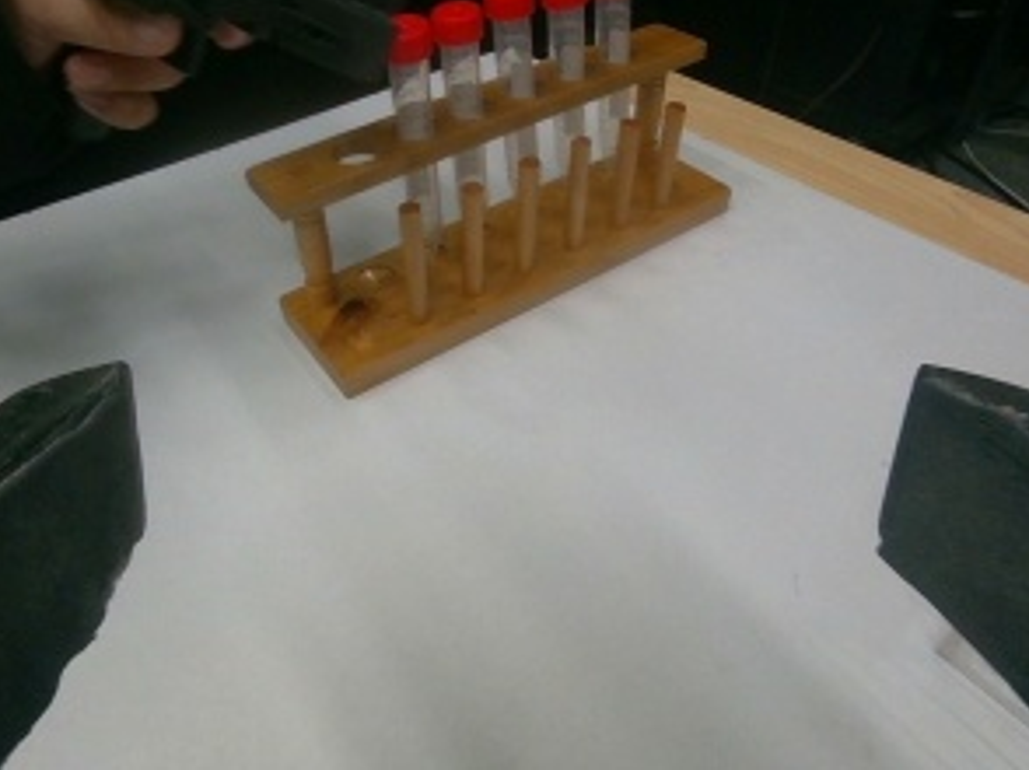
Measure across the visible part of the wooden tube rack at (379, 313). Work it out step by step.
Real size ≈ 19.6 cm
Edges: (304, 279), (680, 135)
Size in the image = √((680 - 304)² + (279 - 135)²) = 403 px
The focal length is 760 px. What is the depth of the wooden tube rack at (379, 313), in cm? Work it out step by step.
Depth = focal length · real size / size in the image = 760 · 19.6 / 403 = 37.0 cm
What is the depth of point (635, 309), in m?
0.364
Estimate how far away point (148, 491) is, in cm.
30.3
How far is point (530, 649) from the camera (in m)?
0.246
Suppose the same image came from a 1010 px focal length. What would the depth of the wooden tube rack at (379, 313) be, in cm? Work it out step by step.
Depth = focal length · real size / size in the image = 1010 · 19.6 / 403 = 49.1 cm
